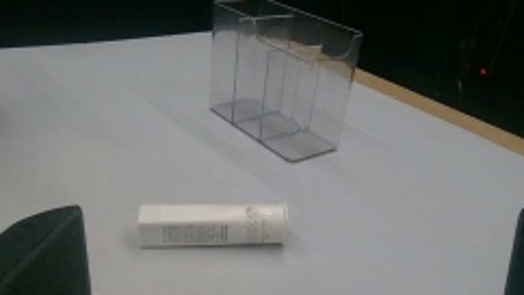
Input: Which half of the photo should I crop off to keep the white tube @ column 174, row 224, right or left?
Output: Right.
Input: Which vertical rule-of-thirds line is the white tube nearer to: left or right?
Output: Left.
